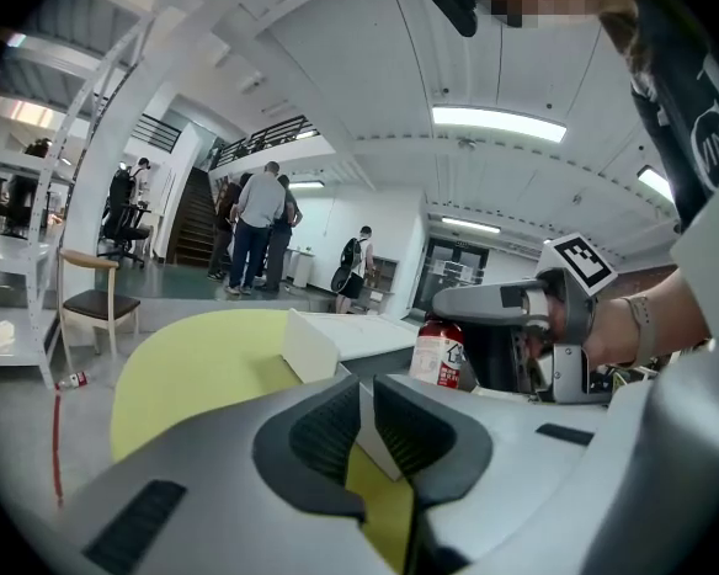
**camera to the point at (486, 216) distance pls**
about 3.41 metres

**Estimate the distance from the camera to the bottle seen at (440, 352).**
about 0.14 metres

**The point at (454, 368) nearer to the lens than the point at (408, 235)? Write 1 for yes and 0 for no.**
1

